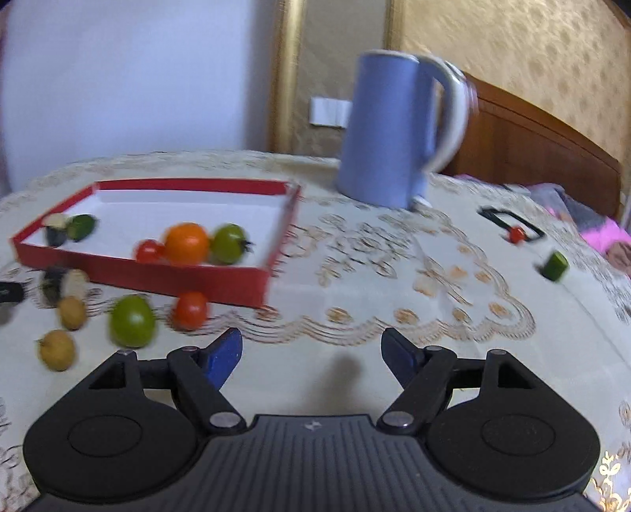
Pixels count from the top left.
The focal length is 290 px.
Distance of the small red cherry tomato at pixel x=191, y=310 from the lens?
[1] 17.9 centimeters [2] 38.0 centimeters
[1] 17.9 centimeters
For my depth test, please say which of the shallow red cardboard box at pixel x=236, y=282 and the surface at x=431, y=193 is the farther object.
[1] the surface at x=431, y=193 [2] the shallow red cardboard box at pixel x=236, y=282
[1] the surface at x=431, y=193
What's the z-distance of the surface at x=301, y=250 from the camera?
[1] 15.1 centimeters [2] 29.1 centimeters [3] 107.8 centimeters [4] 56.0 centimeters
[2] 29.1 centimeters
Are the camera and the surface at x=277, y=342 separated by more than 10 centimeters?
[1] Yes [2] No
[1] Yes
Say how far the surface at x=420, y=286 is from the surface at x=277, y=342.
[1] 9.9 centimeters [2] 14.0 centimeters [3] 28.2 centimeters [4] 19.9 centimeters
[2] 14.0 centimeters
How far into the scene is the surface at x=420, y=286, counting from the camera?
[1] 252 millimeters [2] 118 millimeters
[1] 252 millimeters
